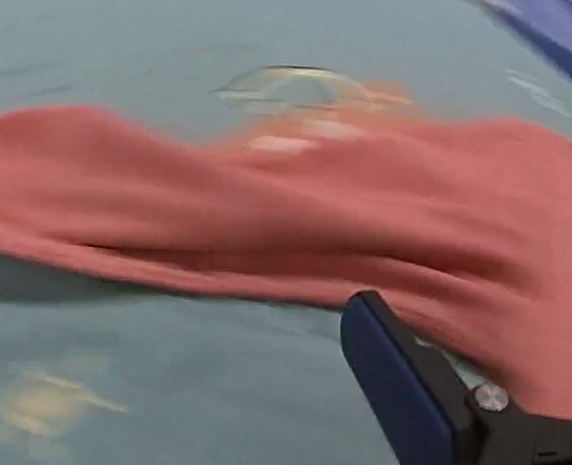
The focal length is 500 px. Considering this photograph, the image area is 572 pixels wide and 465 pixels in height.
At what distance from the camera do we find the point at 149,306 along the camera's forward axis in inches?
7.25

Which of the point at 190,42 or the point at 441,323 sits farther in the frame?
the point at 190,42

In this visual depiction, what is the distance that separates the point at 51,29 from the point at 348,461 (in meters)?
0.328

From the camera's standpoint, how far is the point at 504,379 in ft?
0.564

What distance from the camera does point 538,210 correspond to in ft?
0.791

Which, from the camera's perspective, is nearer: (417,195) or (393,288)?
(393,288)

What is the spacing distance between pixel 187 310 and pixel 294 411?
2.22 inches

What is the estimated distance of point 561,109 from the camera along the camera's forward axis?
365 millimetres

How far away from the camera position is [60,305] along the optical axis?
0.588 feet

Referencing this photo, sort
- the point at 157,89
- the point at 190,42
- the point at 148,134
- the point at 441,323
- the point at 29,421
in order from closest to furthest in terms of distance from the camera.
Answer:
1. the point at 29,421
2. the point at 441,323
3. the point at 148,134
4. the point at 157,89
5. the point at 190,42

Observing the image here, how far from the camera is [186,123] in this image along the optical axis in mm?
265

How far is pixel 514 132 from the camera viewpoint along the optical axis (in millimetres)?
273

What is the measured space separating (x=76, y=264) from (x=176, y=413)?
74mm

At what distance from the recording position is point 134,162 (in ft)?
0.695

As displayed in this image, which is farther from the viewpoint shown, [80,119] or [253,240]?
[80,119]

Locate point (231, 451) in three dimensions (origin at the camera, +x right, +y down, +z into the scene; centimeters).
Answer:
(-1.4, 7.2, 15.1)

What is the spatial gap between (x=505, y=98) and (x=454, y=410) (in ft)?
0.991

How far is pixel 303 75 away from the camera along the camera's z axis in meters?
0.303

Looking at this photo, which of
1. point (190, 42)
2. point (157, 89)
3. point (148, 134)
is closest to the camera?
point (148, 134)

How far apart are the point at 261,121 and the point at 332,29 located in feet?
0.398

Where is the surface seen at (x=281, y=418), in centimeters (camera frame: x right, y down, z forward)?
(0.2, 6.3, 16.1)

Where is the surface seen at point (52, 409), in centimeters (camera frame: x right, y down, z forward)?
(-7.7, 6.5, 15.2)

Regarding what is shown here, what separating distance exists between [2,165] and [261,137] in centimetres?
13.6
